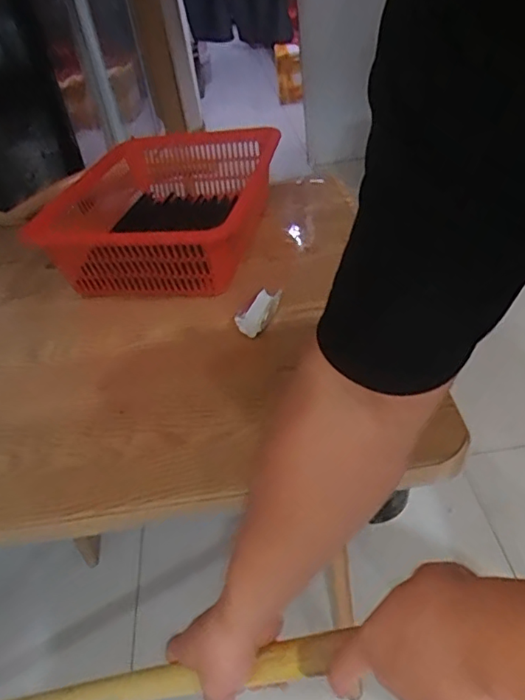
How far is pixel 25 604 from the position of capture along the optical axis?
1167 millimetres

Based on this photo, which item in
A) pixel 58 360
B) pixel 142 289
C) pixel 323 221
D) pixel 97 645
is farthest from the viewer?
pixel 97 645

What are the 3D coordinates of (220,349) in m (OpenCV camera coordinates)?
(-0.052, 0.000, 0.678)

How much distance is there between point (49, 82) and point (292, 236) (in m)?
1.578

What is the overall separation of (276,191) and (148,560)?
0.878 m

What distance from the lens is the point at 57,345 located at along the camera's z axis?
72.3 centimetres

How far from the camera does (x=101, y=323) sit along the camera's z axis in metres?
0.779

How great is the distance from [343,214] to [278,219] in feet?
0.473

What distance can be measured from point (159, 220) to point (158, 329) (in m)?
0.315

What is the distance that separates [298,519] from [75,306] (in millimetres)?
591

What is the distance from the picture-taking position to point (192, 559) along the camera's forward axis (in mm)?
1288

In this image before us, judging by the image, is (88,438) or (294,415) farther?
(88,438)

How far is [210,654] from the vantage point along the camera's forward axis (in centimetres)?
43.5

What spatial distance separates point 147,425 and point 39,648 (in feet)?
2.724

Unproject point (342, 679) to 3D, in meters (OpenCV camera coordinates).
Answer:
(0.057, 0.233, 0.391)

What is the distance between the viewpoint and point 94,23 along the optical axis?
222.0cm

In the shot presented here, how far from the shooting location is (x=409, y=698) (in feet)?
1.071

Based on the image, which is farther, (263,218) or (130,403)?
(263,218)

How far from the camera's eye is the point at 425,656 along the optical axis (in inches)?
12.04

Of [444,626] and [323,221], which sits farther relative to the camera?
[323,221]

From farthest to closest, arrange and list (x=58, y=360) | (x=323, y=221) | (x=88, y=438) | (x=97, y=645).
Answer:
(x=97, y=645)
(x=323, y=221)
(x=58, y=360)
(x=88, y=438)

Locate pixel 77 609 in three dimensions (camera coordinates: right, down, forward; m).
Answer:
(-0.391, 0.548, 1.171)

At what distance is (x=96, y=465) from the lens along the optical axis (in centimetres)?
55.3
